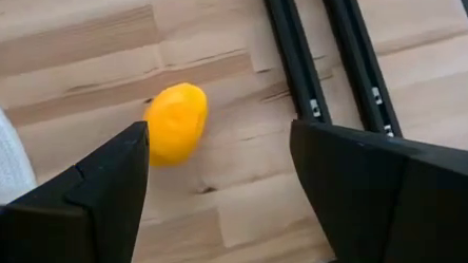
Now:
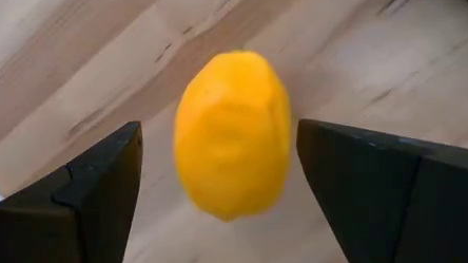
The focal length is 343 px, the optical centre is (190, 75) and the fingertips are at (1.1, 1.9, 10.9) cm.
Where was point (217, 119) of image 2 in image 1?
[175, 110]
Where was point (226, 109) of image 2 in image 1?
[181, 107]
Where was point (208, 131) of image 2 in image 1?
[169, 113]
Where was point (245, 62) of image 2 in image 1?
[197, 91]
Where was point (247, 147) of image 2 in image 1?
[184, 128]
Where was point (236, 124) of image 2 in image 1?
[183, 116]
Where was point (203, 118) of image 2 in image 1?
[168, 107]
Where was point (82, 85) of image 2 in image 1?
[94, 66]
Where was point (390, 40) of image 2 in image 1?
[260, 115]
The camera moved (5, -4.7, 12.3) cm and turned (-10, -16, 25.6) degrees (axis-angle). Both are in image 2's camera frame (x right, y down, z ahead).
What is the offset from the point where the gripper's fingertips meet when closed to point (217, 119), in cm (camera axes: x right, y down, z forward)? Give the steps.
Same point in image 1: (175, 110)
Lens distortion: small
Without the rotation = (175, 110) rotated by (10, 16, -25.6) degrees = (273, 33)
Disparity in y = 33 − 119 = -86 px
Pixels from centre = 33 − 75 = -42 px
Depth = (focal length × move down − pixels from centre × move ahead) / disparity = (343 × (-4.7) − (-42) × 12.3) / (-86) = (-1612.1 − (-516.6)) / (-86) = -1095.5 / (-86) = 12.7 cm
Right of the camera = (x − centre x) × depth / focal length = (217 − 190) × 12.7 / 343 = 1.0 cm
Down from the camera = (y − centre y) × depth / focal length = (119 − 75) × 12.7 / 343 = 1.6 cm
From the fingertips = (right, down, depth) − fingertips = (1.0, 1.6, 12.7) − (1.1, 1.9, 10.9) = (-0.1, -0.3, 1.8) cm
Between the fingers? no
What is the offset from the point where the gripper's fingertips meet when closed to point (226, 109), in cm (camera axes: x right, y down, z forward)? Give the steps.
Same point in image 1: (181, 107)
Lens distortion: small
Without the rotation = (181, 107) rotated by (10, 16, -25.6) degrees = (278, 28)
Disparity in y = 28 − 109 = -81 px
Pixels from centre = 28 − 75 = -47 px
Depth = (focal length × move down − pixels from centre × move ahead) / disparity = (343 × (-4.7) − (-47) × 12.3) / (-81) = (-1612.1 − (-578.1)) / (-81) = -1034 / (-81) = 12.8 cm
Right of the camera = (x − centre x) × depth / focal length = (226 − 190) × 12.8 / 343 = 1.3 cm
Down from the camera = (y − centre y) × depth / focal length = (109 − 75) × 12.8 / 343 = 1.3 cm
From the fingertips = (right, down, depth) − fingertips = (1.3, 1.3, 12.8) − (1.1, 1.9, 10.9) = (0.2, -0.6, 1.9) cm
Between the fingers? no
